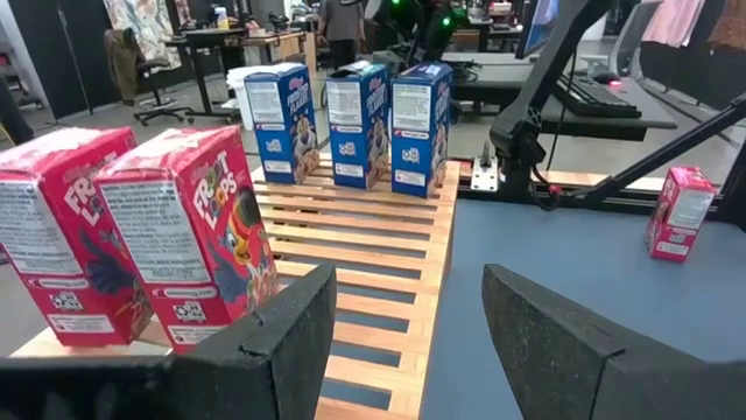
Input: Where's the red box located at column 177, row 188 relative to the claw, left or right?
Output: Left.
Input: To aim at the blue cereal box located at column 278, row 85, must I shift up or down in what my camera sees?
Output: Up.
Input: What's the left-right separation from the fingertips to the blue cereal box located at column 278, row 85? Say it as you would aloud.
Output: Left eleven centimetres.
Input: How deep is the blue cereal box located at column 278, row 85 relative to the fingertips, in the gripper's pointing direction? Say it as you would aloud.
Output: Thirty centimetres.
